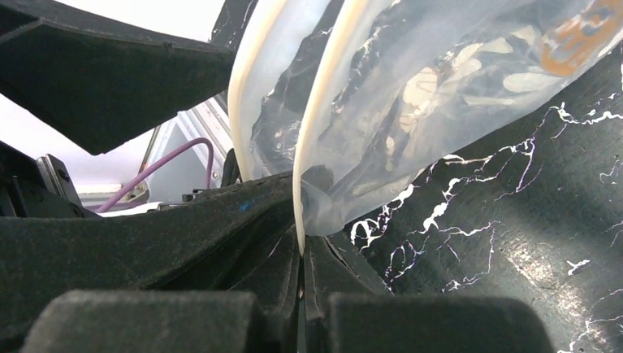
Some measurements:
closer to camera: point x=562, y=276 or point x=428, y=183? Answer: I'd say point x=562, y=276.
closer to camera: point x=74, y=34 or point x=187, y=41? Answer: I'd say point x=74, y=34.
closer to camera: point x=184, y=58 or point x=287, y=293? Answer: I'd say point x=287, y=293.
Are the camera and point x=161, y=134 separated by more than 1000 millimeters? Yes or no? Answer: No.
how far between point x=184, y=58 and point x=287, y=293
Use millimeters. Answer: About 105 millimeters.
